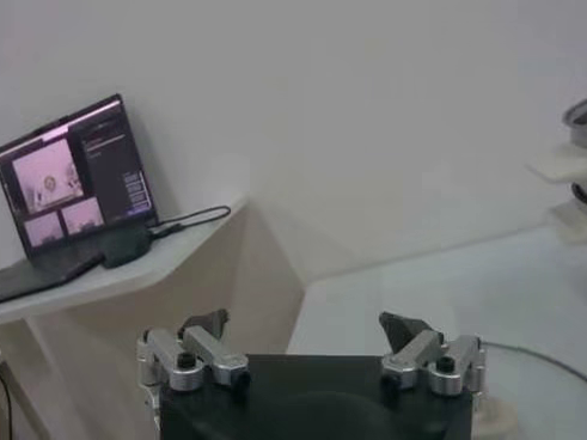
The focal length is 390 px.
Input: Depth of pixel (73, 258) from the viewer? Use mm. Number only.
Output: 633
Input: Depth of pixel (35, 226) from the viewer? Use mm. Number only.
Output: 824
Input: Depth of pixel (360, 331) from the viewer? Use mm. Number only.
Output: 562
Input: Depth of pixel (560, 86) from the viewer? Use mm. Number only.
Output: 605
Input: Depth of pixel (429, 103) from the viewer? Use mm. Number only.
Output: 649
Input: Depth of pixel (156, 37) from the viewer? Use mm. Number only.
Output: 706
